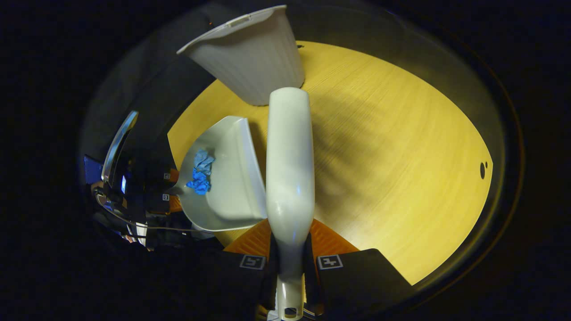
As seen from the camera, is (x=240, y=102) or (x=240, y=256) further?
(x=240, y=102)

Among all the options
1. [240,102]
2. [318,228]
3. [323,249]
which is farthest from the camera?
[240,102]

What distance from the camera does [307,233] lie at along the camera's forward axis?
0.10 metres

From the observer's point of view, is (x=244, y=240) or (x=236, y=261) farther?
(x=244, y=240)

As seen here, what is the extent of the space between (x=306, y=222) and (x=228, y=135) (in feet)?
0.86

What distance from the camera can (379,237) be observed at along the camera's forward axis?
154mm

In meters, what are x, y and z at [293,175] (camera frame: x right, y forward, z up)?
(0.005, 0.097, -0.009)

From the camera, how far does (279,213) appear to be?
0.09 metres

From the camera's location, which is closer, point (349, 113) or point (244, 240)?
point (244, 240)

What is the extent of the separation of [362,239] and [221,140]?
341 millimetres

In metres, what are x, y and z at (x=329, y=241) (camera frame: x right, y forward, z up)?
(0.033, 0.090, -0.067)

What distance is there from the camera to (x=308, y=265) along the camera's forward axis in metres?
0.06

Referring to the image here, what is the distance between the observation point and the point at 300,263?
0.285ft

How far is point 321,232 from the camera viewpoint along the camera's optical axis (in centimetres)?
10.5

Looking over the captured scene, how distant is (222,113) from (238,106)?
0.05m

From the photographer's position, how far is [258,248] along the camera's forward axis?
0.08 meters

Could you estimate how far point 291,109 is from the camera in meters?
0.11

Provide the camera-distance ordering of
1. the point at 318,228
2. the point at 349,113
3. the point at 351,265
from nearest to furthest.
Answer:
the point at 351,265 < the point at 318,228 < the point at 349,113

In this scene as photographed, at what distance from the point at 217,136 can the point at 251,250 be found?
0.28 m

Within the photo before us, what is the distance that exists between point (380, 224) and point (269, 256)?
177 millimetres

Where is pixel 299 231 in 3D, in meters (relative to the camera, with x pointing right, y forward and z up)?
(0.009, 0.092, -0.055)

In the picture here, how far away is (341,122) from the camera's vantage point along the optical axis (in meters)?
0.22

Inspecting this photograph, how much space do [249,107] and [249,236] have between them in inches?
11.66
